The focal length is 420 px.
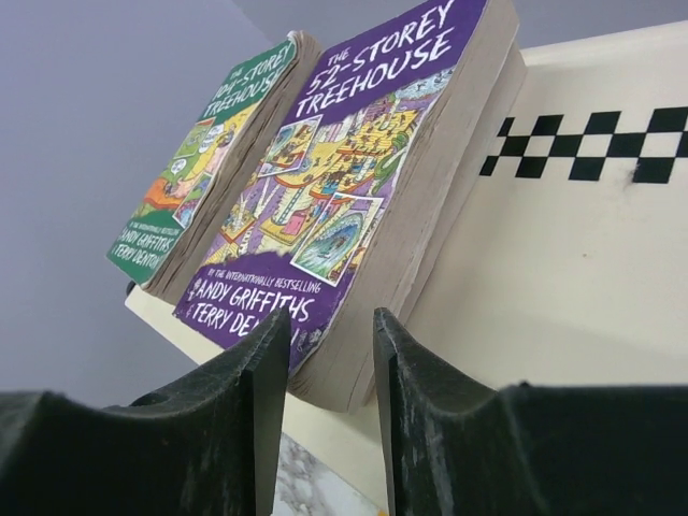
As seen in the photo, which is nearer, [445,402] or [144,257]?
[445,402]

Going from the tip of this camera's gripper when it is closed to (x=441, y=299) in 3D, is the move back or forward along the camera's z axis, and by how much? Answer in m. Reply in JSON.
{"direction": "forward", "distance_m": 0.047}

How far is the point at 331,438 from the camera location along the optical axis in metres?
0.19

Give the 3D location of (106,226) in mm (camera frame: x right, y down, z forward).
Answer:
(-365, -53, 635)

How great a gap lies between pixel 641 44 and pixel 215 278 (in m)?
0.24

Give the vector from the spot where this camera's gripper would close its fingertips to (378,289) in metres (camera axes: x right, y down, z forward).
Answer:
(0.018, -0.008, 0.017)

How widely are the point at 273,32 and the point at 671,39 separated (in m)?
0.67

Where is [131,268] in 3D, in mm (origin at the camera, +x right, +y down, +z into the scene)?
(-147, 5, 286)

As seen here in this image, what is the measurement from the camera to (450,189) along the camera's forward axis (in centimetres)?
20.2

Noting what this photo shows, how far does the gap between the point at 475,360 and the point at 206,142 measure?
0.825ft

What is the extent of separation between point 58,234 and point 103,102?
200 mm

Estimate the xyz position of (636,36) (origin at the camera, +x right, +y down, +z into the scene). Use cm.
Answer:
(13.9, -10.8, 20.0)

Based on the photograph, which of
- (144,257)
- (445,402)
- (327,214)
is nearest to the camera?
(445,402)

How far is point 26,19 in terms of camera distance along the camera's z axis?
0.53m

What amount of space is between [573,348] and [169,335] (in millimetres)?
265

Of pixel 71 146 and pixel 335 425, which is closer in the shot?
pixel 335 425

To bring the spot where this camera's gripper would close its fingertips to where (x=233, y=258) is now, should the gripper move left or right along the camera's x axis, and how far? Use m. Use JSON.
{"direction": "left", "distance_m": 0.054}

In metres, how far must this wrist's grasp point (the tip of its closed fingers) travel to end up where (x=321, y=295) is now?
0.01

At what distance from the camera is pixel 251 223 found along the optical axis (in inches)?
9.00

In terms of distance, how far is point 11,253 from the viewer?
56.4 centimetres

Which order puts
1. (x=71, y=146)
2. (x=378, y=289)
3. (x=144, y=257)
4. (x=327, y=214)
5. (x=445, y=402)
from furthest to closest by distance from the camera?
(x=71, y=146) → (x=144, y=257) → (x=327, y=214) → (x=378, y=289) → (x=445, y=402)

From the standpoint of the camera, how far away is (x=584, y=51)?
21.4 centimetres

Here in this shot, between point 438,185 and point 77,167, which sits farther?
point 77,167

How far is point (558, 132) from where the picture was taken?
0.20 meters

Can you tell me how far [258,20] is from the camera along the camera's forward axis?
0.71 metres

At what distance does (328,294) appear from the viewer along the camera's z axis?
6.29 inches

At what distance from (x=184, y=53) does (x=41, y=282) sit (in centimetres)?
40.4
